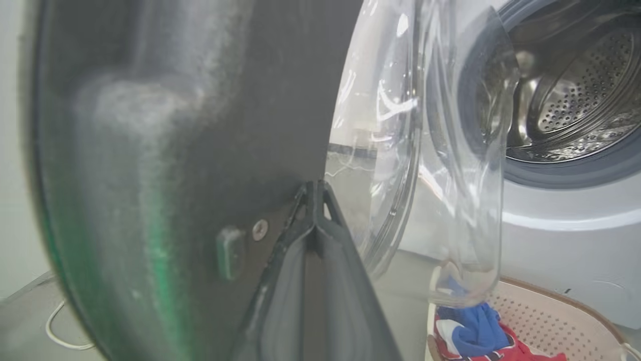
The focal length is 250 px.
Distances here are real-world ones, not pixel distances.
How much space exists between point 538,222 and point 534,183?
84mm

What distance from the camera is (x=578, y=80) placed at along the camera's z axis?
0.590 meters

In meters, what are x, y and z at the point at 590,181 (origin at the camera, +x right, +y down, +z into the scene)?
(0.473, 0.014, 0.397)

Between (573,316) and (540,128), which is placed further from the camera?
(540,128)

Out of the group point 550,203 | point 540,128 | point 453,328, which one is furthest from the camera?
point 540,128

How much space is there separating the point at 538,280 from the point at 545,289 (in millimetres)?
88

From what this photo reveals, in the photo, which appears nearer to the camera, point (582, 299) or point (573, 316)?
point (573, 316)

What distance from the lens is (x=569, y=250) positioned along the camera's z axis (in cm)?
44.8

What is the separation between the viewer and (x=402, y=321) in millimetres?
528

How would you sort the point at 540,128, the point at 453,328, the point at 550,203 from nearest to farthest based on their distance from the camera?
1. the point at 453,328
2. the point at 550,203
3. the point at 540,128

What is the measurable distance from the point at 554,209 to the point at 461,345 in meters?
0.312

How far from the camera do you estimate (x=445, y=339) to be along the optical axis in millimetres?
371

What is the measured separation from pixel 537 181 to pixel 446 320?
302mm

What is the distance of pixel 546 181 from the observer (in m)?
0.430

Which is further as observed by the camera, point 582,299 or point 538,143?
point 538,143

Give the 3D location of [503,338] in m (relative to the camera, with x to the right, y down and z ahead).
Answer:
(0.292, 0.260, 0.368)

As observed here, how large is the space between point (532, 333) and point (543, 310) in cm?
6.2

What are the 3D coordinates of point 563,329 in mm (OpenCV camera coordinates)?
(462, 293, 425)

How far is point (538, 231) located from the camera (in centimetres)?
45.7

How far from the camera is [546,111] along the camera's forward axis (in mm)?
657

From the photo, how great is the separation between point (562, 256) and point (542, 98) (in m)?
0.442

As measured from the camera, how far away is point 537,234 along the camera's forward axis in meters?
0.460

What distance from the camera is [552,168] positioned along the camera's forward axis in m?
0.431
